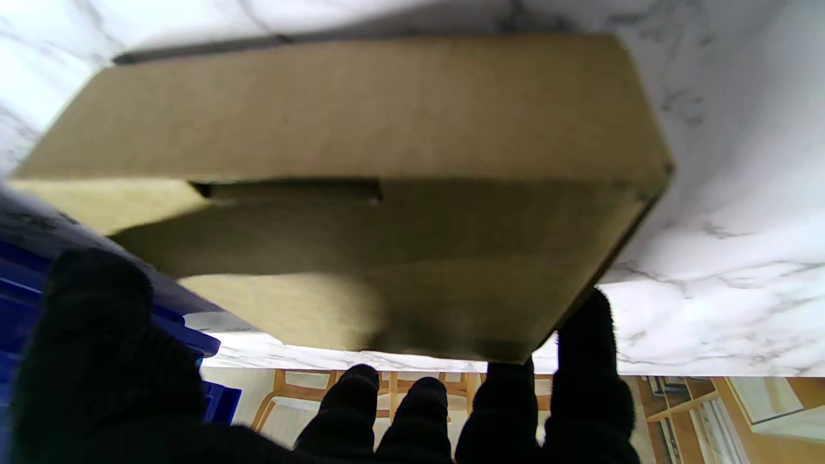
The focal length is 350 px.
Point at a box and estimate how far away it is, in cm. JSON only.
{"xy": [390, 191], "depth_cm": 5.1}
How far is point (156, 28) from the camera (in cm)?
6.8
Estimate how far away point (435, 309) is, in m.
0.09
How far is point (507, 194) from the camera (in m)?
0.05
